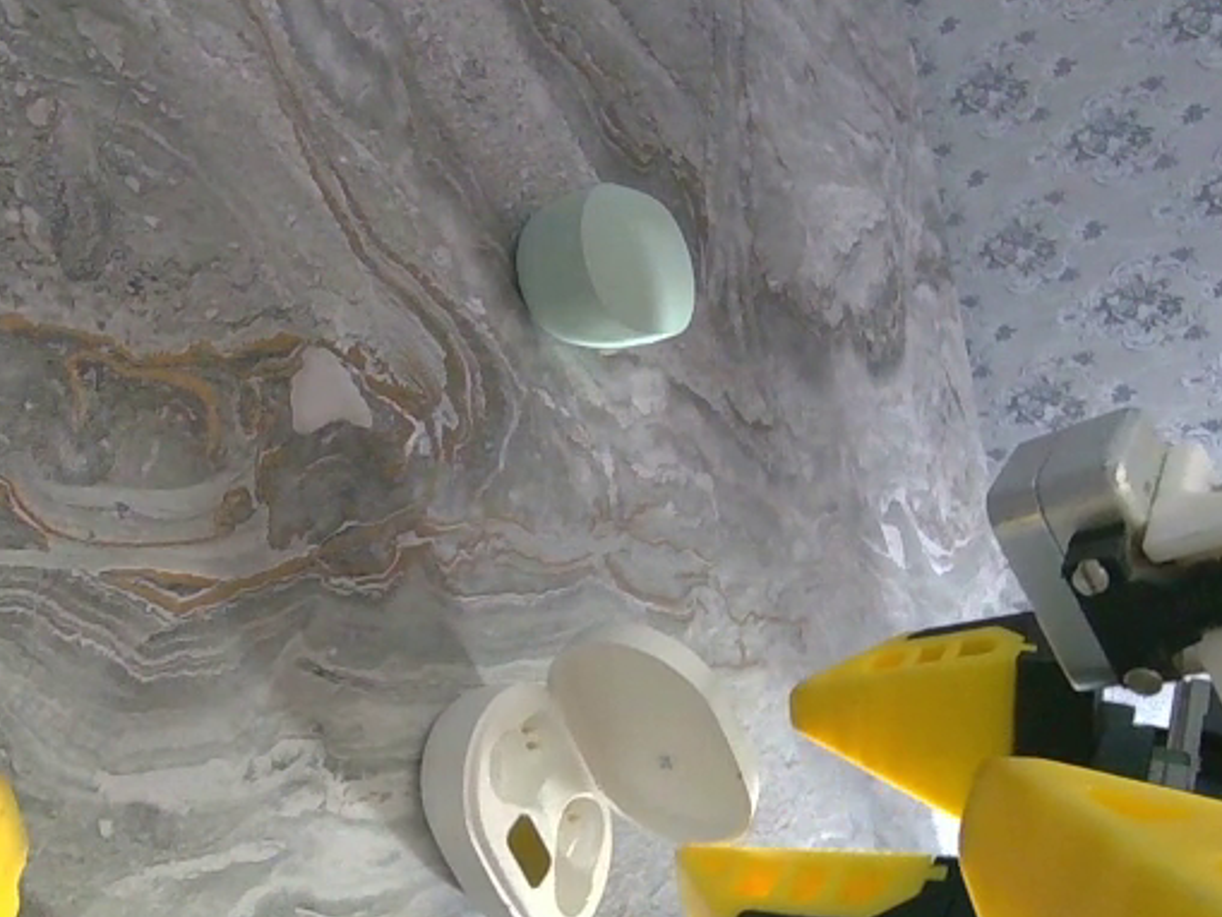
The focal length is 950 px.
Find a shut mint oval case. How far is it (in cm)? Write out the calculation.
Position in the image: (606, 270)
Edges: (581, 191), (626, 347)
Size in pixels = √((626 − 581)² + (347 − 191)²) = 162 px
Real size ≈ 4.3 cm
Depth = focal length × real size ÷ size in pixels = 950 × 4.3 ÷ 162 = 25.2 cm
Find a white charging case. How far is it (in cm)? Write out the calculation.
Position in the image: (538, 831)
Edges: (445, 853), (727, 713)
Size in pixels = √((727 − 445)² + (853 − 713)²) = 315 px
Real size ≈ 6.6 cm
Depth = focal length × real size ÷ size in pixels = 950 × 6.6 ÷ 315 = 19.9 cm
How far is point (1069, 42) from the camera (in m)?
0.645
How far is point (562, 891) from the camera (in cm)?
20.2
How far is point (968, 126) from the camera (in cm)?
68.8
